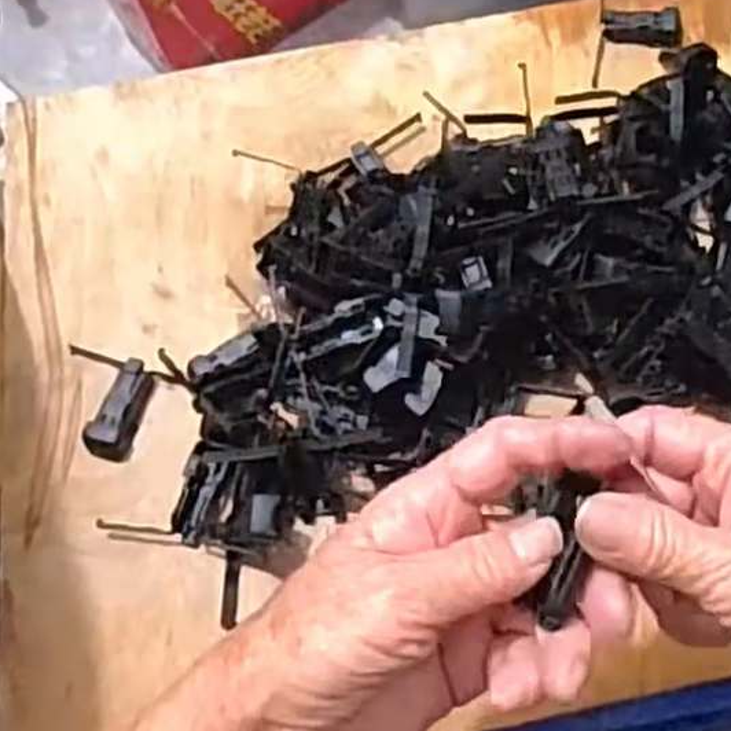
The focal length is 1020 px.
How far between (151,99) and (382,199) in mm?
193

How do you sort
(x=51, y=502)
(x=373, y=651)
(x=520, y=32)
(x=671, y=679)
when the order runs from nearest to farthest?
(x=373, y=651) < (x=671, y=679) < (x=51, y=502) < (x=520, y=32)

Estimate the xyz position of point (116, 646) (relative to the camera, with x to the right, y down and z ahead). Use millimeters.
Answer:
(-112, 128, 497)

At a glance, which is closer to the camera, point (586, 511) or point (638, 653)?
point (586, 511)

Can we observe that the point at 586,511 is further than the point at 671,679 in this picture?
No

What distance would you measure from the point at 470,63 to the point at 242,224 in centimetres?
16.4

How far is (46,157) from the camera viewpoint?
61.2 centimetres

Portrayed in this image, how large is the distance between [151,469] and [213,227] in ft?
0.452

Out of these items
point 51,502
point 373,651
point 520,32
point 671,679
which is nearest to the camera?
point 373,651

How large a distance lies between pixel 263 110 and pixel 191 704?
383 mm

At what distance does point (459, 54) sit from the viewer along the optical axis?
597 mm

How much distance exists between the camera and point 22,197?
0.606 metres

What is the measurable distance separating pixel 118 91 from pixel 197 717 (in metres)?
0.422

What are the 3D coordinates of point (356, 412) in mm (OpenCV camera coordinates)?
(-3, 22, 494)

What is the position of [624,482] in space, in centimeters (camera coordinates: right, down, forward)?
(8.8, 4.0, 34.0)

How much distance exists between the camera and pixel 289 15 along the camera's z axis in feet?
3.311

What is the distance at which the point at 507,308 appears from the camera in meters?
0.482

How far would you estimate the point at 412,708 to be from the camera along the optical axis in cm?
33.3

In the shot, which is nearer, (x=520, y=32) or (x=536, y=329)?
(x=536, y=329)

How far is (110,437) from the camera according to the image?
0.527 meters

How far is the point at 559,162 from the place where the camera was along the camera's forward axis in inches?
18.70

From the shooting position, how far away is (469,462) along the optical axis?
330mm

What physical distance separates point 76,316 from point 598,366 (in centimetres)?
27.9
